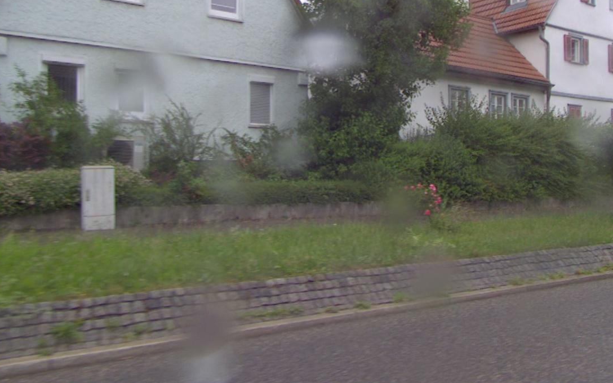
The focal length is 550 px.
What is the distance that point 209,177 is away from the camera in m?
10.8

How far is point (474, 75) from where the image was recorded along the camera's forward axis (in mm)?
17715

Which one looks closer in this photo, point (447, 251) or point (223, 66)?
point (447, 251)

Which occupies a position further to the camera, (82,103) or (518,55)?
(518,55)

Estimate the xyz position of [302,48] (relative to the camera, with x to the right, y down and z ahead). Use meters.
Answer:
(-0.09, -3.12, 12.39)

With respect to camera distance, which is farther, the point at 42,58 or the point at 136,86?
the point at 136,86

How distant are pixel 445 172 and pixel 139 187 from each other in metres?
6.87

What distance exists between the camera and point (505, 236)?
25.7 feet

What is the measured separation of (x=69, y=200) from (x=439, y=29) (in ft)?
26.5

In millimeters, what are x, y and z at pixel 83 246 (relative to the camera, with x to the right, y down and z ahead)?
(-2317, 544, 5791)

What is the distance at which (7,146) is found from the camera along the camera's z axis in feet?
28.6

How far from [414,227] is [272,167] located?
178 inches

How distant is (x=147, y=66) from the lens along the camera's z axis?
11.5 meters

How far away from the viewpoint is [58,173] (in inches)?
346

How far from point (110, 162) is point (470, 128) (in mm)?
8481

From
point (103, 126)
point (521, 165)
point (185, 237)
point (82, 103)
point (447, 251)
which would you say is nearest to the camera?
point (185, 237)

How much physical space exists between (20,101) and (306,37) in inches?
275

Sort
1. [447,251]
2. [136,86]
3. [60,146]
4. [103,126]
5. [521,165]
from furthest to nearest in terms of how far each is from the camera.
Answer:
1. [521,165]
2. [136,86]
3. [103,126]
4. [60,146]
5. [447,251]

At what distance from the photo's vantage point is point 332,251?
20.9 ft

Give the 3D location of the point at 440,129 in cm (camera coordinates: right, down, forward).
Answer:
(331, -147, 1363)

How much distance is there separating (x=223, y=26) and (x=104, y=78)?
2.98m

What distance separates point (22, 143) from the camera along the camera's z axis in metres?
8.88

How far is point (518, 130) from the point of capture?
13635 mm
